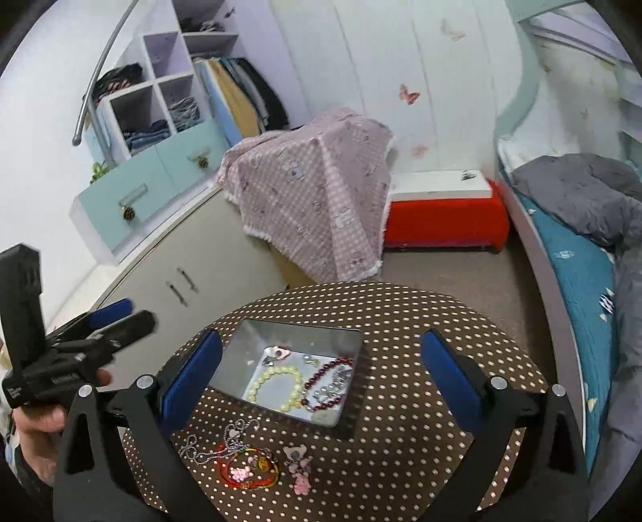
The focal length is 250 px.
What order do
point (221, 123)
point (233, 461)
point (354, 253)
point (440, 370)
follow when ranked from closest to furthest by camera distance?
point (440, 370) < point (233, 461) < point (354, 253) < point (221, 123)

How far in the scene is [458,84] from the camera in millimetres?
928

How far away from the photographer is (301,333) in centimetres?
25.2

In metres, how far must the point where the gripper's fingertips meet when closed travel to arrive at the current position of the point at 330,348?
0.140

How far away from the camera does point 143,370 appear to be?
61.0cm

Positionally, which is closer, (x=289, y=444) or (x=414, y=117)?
(x=289, y=444)

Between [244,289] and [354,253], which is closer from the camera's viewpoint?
[354,253]

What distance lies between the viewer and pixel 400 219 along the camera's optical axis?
125.3 centimetres

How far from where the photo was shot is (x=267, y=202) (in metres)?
1.003

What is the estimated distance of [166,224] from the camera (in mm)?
771

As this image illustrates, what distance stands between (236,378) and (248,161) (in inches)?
34.12

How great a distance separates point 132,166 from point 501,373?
1072 millimetres

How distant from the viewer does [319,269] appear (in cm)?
108.9

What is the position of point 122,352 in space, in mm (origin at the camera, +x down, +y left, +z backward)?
(281, 612, -550)

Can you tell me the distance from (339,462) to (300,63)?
1.662m

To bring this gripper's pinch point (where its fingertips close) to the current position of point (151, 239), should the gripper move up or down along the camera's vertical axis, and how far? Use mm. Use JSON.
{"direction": "up", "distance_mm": 113}

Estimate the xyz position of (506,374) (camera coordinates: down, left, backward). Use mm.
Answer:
(116, -191, -181)

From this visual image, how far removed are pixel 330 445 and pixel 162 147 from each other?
3.418 feet

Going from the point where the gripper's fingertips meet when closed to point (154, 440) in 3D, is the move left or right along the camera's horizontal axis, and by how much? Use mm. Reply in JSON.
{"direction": "left", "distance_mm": 43}

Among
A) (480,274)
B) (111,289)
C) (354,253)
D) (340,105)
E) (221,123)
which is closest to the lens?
(111,289)

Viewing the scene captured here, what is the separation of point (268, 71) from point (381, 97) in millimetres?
689

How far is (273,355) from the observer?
0.291 m

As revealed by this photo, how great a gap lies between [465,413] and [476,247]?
4.852ft

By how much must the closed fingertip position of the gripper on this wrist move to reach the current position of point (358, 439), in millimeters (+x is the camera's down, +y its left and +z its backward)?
(132, -35, -60)

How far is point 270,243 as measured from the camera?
122.9cm

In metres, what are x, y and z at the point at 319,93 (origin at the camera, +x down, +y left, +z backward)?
(-1.000, 0.000, -1.230)

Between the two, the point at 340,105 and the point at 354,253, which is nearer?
the point at 354,253
